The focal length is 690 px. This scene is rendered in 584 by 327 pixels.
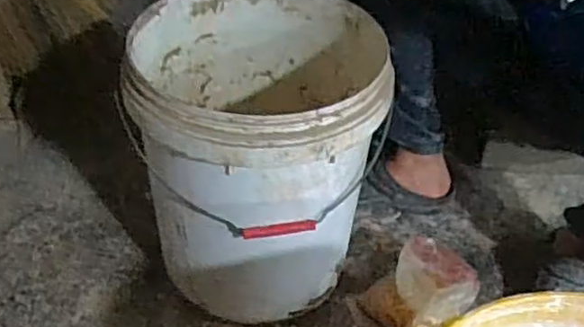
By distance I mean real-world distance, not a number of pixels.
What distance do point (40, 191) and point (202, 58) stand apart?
0.367 m

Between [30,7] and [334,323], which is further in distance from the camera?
[30,7]

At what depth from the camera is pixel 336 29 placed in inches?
37.04

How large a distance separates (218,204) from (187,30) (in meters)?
0.271

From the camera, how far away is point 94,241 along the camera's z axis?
3.426ft

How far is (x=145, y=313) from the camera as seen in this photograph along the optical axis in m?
0.947

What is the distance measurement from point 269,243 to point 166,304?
0.719 feet

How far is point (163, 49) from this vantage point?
0.915 meters

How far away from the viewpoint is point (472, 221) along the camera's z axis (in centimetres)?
111.6

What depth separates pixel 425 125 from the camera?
1051mm

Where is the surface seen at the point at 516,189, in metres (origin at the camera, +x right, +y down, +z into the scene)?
(0.382, 0.045, 1.181)

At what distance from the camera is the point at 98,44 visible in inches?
47.30

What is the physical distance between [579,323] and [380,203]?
586 millimetres

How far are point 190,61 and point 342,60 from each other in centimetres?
20.9

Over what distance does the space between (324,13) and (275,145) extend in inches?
11.39

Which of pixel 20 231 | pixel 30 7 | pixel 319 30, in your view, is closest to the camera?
pixel 319 30

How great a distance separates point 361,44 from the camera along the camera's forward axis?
89.5cm

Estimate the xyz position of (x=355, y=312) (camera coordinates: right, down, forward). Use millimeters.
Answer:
(89, 207, 949)

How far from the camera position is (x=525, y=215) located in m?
1.113

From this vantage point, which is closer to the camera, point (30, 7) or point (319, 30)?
point (319, 30)

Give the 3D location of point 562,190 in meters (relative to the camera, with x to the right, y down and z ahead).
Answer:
(0.459, 0.048, 1.174)

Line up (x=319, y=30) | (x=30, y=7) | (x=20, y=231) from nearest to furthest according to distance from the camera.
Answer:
(x=319, y=30) < (x=20, y=231) < (x=30, y=7)
